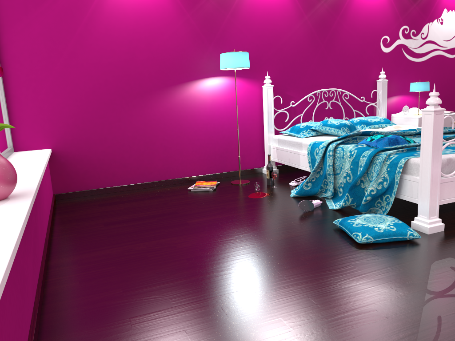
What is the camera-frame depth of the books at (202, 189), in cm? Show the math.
Opposite edges: (191, 189), (214, 189)
True size across the line of sight ~ 24.3 cm
Size in pixels = 214 - 191 = 23 px
Focal length ~ 390 px
Distance = focal length * true size / size in pixels = 390 * 24.3 / 23 = 412.0 cm
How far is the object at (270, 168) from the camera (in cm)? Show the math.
Opposite edges: (269, 154), (269, 185)
True size across the line of sight ~ 31.4 cm
Size in pixels = 185 - 154 = 31 px
Distance = focal length * true size / size in pixels = 390 * 31.4 / 31 = 395.0 cm
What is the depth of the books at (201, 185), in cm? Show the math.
Opposite edges: (188, 187), (216, 186)
True size across the line of sight ~ 28.4 cm
Size in pixels = sqrt((216 - 188)**2 + (187 - 186)**2) = 28 px
Distance = focal length * true size / size in pixels = 390 * 28.4 / 28 = 395.6 cm
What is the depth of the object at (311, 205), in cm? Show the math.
Opposite edges: (298, 205), (321, 204)
True size across the line of sight ~ 18.0 cm
Size in pixels = sqrt((321 - 298)**2 + (205 - 204)**2) = 23 px
Distance = focal length * true size / size in pixels = 390 * 18.0 / 23 = 305.2 cm
